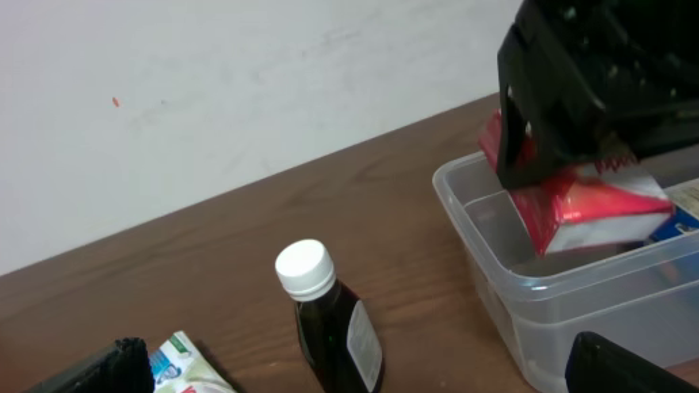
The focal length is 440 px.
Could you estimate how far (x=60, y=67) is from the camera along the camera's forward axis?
1.719 feet

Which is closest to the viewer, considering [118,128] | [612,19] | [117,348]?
[117,348]

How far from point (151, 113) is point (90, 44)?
0.332 feet

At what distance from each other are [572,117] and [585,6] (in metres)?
0.05

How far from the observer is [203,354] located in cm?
36.6

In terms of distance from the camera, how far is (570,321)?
209 millimetres

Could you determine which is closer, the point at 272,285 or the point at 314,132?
the point at 272,285

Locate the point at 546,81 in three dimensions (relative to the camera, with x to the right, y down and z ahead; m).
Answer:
(0.077, -0.045, 0.173)

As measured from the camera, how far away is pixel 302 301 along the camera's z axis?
24.0 cm

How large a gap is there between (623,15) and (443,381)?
0.727 feet

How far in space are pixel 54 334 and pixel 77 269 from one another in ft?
0.43

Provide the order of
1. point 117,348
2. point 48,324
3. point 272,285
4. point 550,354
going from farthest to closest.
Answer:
point 48,324 → point 272,285 → point 550,354 → point 117,348

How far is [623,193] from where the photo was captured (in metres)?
0.21

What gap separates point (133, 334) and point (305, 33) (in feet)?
1.28

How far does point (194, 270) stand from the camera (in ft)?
1.58

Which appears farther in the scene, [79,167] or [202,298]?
[79,167]

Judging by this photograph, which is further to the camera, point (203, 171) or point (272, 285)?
point (203, 171)

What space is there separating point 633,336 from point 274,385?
0.755ft

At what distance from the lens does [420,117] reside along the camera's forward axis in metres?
0.62

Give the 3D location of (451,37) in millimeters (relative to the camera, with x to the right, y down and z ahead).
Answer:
(132, -207, 573)

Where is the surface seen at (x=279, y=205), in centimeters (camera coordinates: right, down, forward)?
(-8.7, 1.1, 54.5)

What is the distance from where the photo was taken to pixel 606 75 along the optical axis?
0.16 meters

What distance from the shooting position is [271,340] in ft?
1.17
